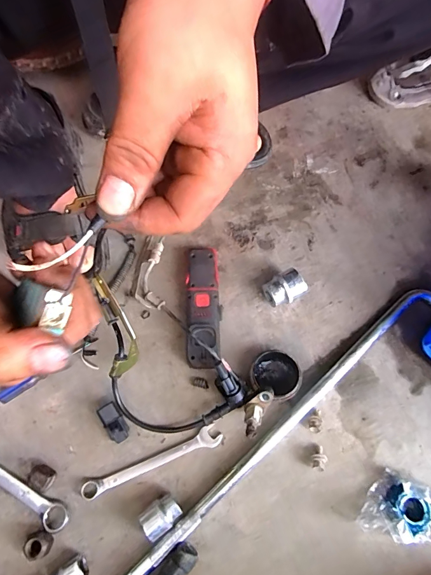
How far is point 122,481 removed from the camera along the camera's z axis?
39.5 centimetres

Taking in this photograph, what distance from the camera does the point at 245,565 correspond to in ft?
1.221

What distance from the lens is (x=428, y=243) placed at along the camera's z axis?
51.4 centimetres

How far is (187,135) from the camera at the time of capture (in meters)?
0.166

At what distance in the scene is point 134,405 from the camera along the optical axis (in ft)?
1.384

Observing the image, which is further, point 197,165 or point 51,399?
point 51,399

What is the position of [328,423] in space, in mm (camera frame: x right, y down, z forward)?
(130, 157, 426)

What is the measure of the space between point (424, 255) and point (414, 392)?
18.9 centimetres

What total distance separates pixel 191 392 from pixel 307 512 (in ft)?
0.577

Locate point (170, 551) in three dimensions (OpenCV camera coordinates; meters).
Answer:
(-0.045, 0.260, 0.364)

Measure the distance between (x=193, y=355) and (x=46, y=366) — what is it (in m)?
0.252

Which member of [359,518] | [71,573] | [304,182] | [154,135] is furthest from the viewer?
[304,182]

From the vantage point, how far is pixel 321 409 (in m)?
0.431

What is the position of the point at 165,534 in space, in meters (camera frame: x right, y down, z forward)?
(-0.049, 0.245, 0.365)

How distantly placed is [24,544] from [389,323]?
467mm

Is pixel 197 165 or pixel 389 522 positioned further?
pixel 389 522

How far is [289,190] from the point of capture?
0.544 meters

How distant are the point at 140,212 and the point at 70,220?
29.7 centimetres

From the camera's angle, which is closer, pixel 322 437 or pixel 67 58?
pixel 322 437

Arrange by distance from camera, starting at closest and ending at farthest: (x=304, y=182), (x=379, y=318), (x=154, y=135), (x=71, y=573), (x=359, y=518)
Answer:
(x=154, y=135) → (x=71, y=573) → (x=359, y=518) → (x=379, y=318) → (x=304, y=182)

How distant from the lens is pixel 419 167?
0.563 m

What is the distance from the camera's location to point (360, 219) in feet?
1.723

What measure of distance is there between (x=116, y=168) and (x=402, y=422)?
42.8cm
